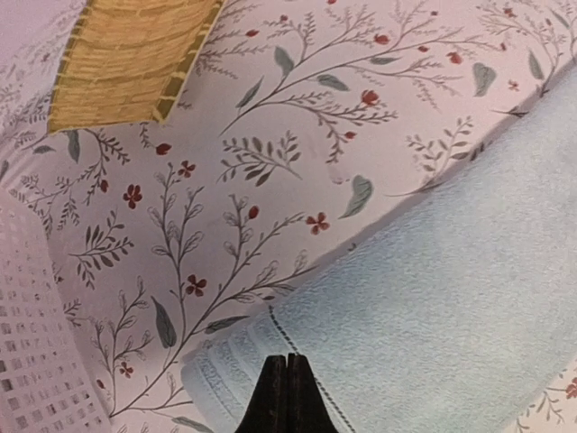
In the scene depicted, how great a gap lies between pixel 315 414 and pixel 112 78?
25.1 cm

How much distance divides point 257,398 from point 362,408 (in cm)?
12.0

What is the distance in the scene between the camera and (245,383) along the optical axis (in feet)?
0.54

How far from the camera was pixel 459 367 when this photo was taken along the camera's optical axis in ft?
0.48

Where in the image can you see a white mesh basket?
(32, 361)

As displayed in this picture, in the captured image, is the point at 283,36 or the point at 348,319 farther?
the point at 283,36

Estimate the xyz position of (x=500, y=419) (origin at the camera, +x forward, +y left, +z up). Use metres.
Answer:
(0.130, -0.136, -0.131)

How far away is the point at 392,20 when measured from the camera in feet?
0.63

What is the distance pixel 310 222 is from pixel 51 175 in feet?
0.75

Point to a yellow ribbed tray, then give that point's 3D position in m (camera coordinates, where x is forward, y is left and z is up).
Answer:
(126, 63), at (0.206, 0.129, 0.120)

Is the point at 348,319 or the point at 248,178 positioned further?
the point at 248,178

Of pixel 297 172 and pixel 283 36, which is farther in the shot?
pixel 283 36

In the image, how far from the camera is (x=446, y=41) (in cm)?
18.3

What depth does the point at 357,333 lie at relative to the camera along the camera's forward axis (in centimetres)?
16.0

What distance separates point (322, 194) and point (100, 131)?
0.19 metres

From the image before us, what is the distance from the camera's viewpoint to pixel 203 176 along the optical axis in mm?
192

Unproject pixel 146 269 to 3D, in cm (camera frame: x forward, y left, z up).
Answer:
(18.7, 9.2, -3.8)

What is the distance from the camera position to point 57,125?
19.1cm

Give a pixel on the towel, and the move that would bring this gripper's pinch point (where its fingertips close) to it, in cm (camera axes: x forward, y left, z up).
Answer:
[433,298], offset (6.2, -8.3, 0.3)

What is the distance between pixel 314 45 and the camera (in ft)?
0.65
